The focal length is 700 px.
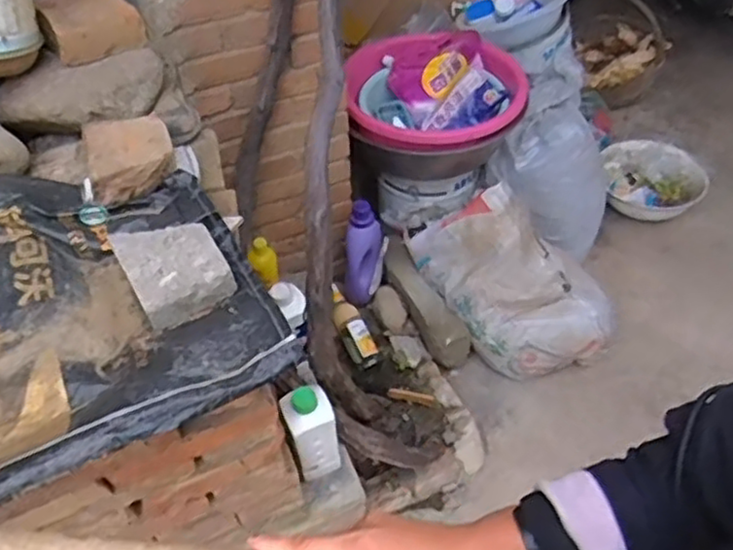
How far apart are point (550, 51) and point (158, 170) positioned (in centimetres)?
137.9

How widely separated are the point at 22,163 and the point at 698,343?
1.844 meters

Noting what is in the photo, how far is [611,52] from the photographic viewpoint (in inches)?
105.57

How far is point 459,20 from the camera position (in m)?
2.112

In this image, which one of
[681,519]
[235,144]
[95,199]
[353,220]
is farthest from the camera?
[353,220]

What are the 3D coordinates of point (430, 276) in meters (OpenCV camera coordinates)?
(0.165, 0.004, 1.801)

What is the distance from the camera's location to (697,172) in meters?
2.230

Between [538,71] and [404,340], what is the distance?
2.854 feet

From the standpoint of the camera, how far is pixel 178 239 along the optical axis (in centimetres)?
84.7

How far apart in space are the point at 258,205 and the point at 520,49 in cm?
103.0

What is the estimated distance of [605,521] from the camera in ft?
1.373

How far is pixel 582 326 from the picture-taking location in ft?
5.588

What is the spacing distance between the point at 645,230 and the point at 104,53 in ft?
5.500

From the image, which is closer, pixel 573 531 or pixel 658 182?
pixel 573 531

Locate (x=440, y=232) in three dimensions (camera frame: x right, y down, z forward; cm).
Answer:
(18.7, -10.6, 174.7)

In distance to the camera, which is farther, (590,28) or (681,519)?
(590,28)

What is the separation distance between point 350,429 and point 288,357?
23.84 inches

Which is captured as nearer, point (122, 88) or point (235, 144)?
point (122, 88)

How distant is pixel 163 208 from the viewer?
954mm

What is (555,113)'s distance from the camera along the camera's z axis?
6.061 ft

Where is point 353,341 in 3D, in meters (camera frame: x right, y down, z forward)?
(-0.033, 0.166, 1.736)

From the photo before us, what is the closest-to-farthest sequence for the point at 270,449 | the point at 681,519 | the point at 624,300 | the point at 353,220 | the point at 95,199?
1. the point at 681,519
2. the point at 95,199
3. the point at 270,449
4. the point at 353,220
5. the point at 624,300

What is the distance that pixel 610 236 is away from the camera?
2.137 metres
